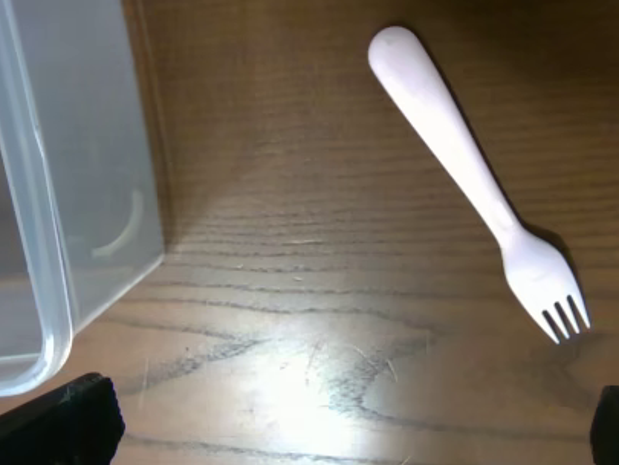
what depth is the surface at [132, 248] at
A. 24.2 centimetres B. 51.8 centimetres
A
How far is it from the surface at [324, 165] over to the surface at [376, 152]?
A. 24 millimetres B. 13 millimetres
A
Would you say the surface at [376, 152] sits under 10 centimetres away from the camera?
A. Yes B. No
B
